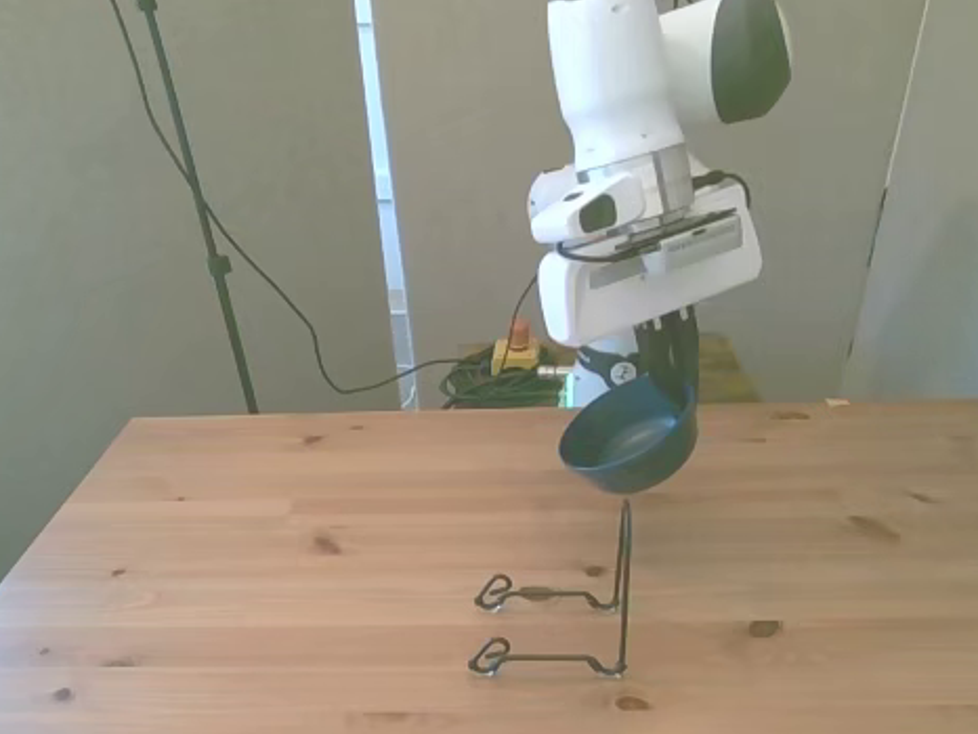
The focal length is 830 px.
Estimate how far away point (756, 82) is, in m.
0.644
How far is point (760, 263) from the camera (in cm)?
70.0
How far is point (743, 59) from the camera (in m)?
0.634
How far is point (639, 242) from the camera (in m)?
0.645
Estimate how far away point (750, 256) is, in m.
0.694
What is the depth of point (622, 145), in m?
0.610
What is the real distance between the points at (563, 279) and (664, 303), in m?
0.097
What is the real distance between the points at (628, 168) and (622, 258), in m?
0.068
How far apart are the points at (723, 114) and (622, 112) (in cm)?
12.0
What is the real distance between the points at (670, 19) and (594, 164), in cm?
14.7
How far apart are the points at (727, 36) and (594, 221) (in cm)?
18.1
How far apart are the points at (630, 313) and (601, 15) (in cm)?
21.2
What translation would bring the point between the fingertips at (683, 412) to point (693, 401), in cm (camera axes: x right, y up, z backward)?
0.6, 0.8, 1.2
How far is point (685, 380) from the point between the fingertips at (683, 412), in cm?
3.2
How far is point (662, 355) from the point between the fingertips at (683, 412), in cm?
6.2
